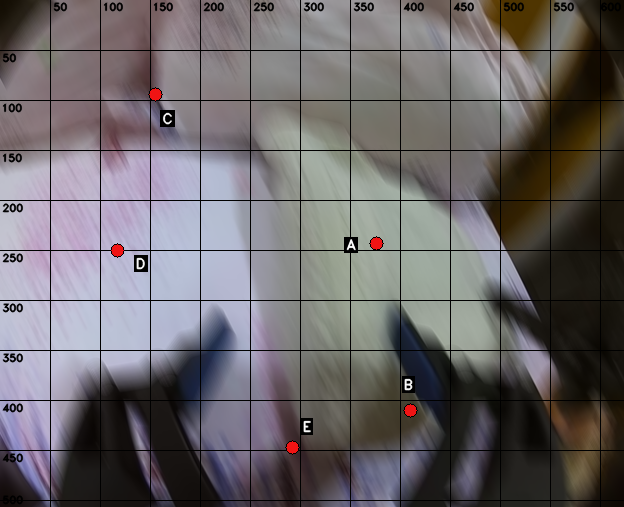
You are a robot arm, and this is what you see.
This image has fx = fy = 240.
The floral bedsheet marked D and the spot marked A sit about 0.155 metres from each other.
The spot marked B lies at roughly 0.085 metres from the camera.
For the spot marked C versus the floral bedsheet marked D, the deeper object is the spot marked C.
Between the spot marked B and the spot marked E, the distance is 0.060 metres.
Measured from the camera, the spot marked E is 0.090 metres away.
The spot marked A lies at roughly 0.125 metres from the camera.
